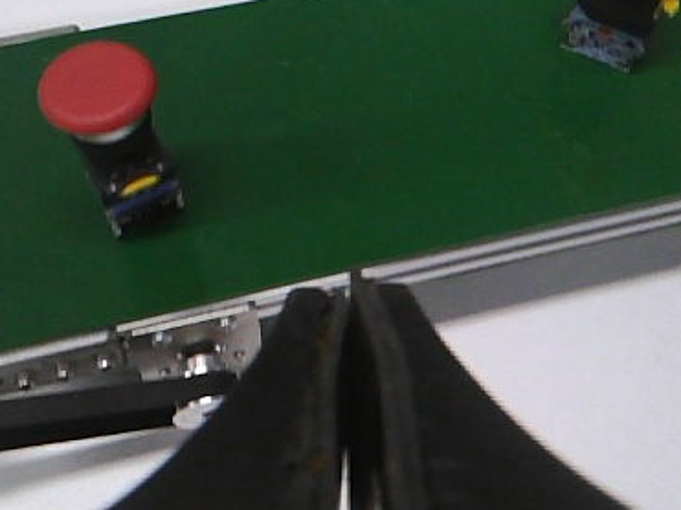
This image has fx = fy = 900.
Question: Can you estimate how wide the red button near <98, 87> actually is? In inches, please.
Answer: About 1.5 inches.

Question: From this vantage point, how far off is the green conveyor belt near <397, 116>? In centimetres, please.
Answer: Somewhere near 38.2 centimetres.

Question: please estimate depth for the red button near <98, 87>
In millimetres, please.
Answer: Estimated at 293 millimetres.

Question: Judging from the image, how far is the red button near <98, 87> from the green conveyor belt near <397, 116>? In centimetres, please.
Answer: The distance is about 13.7 centimetres.

